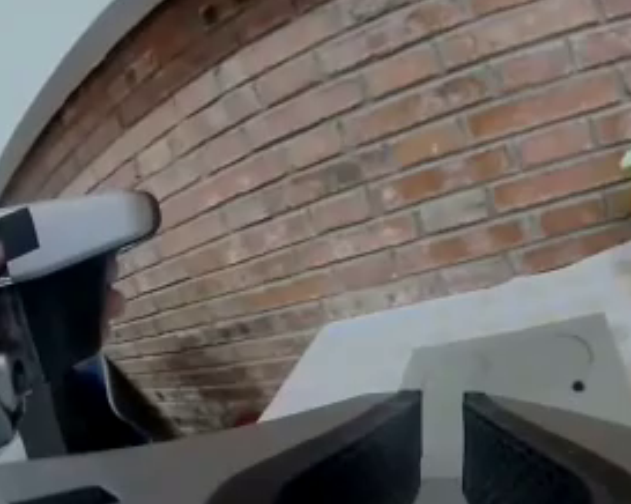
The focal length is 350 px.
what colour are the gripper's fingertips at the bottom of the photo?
black
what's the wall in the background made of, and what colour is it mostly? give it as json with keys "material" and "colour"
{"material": "brick", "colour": "reddish-brown"}
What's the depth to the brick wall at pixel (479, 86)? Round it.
17 inches
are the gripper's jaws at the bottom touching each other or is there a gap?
there's a gap between them
